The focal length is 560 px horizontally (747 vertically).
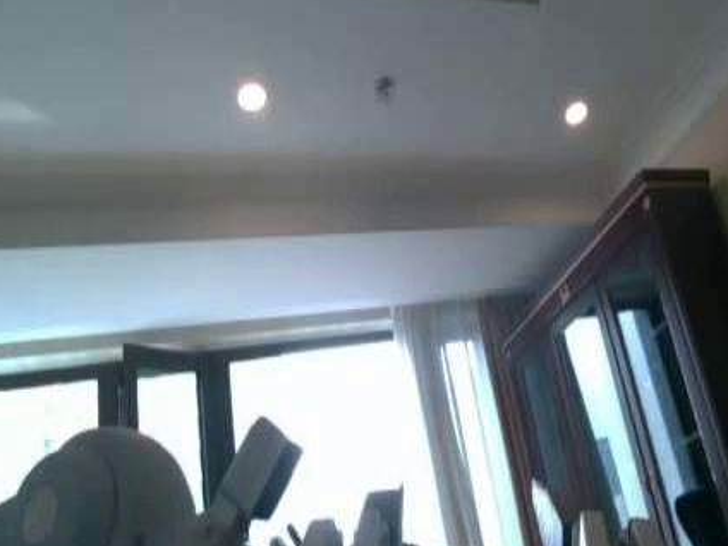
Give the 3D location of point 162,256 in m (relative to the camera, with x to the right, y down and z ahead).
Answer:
(-0.976, -0.055, 2.900)

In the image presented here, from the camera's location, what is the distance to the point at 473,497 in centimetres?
360.2

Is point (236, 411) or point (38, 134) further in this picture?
point (236, 411)

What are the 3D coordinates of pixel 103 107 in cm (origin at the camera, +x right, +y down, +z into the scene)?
(-104.4, -50.0, 246.0)

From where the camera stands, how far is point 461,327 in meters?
3.984

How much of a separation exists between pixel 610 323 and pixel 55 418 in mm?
3190

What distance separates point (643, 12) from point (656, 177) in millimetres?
554

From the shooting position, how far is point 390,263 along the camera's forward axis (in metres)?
3.327

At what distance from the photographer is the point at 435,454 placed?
3.666 metres

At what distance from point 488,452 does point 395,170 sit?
162.7cm

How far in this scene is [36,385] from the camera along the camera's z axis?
3543 mm

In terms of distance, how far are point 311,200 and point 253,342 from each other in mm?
1133

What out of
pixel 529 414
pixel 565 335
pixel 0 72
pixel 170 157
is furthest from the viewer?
pixel 529 414

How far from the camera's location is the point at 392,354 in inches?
156.72

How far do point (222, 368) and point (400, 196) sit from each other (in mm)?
1519

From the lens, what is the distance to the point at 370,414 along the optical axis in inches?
149.71

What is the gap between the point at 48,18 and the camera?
2.114 metres

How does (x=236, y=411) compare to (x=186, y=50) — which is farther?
(x=236, y=411)

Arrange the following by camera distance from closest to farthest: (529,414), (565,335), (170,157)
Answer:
(170,157)
(565,335)
(529,414)

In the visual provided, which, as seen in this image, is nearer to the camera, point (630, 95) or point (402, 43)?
point (402, 43)

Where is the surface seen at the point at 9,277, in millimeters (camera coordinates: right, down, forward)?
(-1661, 24, 2871)

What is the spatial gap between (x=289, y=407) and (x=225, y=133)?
5.101ft

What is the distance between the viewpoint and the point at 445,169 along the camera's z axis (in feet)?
10.210
